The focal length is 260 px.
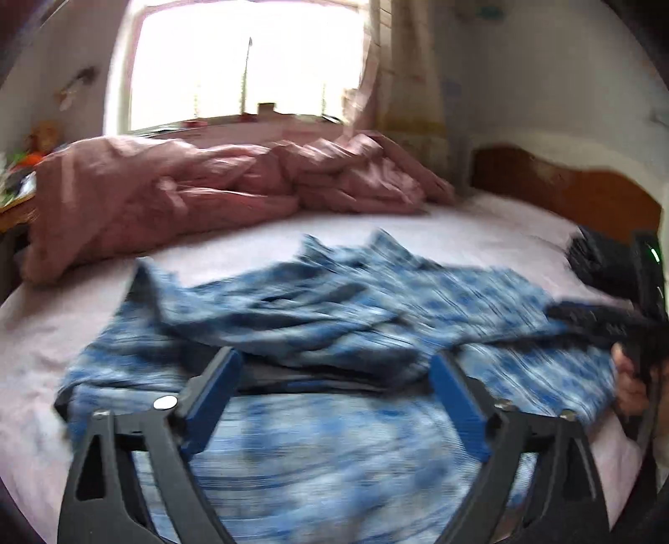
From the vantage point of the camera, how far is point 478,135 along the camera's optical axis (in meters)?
1.282

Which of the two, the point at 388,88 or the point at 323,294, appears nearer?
the point at 323,294

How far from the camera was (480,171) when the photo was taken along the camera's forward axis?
1.339 m

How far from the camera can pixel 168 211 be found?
0.464 meters

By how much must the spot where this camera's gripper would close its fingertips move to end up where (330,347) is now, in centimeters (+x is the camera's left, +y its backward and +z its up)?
(0.1, -6.3, -1.8)

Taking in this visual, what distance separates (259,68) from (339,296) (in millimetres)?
1513

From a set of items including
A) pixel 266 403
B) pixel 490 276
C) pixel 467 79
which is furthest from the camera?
pixel 467 79

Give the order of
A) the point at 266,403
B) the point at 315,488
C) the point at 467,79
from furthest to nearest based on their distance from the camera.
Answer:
the point at 467,79, the point at 266,403, the point at 315,488

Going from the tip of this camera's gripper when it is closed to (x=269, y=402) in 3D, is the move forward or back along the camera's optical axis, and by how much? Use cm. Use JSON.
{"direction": "forward", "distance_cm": 2.8}

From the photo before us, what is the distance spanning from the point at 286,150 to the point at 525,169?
126.5 cm

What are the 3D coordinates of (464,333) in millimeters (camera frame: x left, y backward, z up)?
(-128, -220, -53)

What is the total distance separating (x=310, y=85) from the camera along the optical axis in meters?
1.178

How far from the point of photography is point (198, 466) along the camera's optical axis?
102mm

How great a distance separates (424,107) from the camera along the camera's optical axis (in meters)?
1.088

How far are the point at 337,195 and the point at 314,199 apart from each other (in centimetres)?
7.2

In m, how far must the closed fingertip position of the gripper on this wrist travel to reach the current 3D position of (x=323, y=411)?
0.060

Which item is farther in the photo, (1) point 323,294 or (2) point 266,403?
(1) point 323,294

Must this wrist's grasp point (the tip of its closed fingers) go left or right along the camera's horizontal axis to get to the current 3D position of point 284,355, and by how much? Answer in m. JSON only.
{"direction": "left", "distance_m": 0.036}

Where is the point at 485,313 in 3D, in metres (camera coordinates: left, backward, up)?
(-0.200, -0.288, -0.045)

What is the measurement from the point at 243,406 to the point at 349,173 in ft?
2.487

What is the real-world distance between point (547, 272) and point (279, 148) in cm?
77.1

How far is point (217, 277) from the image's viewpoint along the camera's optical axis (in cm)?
35.3

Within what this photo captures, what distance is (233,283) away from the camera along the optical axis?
1.065 ft

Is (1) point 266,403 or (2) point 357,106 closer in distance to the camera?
(1) point 266,403

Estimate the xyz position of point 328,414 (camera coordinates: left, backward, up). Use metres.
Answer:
(0.002, -0.154, -0.090)

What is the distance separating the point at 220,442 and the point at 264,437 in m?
0.028

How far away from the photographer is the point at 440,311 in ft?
0.964
